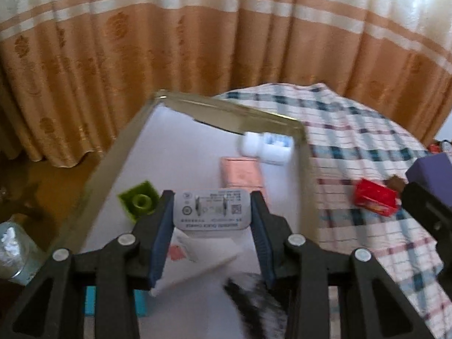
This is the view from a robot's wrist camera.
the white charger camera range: 10 cm
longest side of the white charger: 4 cm
